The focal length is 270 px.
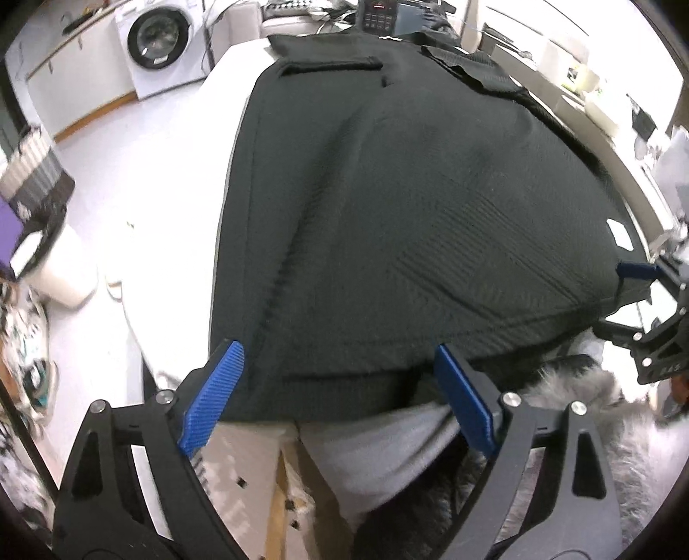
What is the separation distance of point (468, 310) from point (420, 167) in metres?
0.132

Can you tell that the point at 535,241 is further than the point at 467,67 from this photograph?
No

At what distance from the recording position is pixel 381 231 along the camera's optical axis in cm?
18.1

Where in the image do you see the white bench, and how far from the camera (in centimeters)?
(181, 182), 20.3 centimeters

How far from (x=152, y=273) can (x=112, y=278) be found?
823mm

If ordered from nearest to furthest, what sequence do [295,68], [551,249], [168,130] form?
[551,249]
[295,68]
[168,130]

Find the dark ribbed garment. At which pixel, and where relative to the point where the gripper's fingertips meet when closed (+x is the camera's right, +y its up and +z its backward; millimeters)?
(386, 215), offset (36, 77, -58)

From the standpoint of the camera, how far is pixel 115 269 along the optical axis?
68.2 cm

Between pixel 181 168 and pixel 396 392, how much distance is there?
0.865 feet

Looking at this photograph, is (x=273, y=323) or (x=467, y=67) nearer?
(x=273, y=323)

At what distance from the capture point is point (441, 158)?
8.80 inches

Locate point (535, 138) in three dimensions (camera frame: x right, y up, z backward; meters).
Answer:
(0.297, 0.202, -0.276)

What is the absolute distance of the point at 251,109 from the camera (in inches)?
9.58

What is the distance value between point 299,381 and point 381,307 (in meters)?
0.065

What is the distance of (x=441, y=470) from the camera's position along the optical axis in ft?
0.539

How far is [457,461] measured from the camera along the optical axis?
0.164 metres

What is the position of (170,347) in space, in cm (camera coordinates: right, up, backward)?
(-10.6, -4.7, -13.8)

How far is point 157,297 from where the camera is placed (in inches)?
6.00

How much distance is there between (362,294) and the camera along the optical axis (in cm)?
16.0
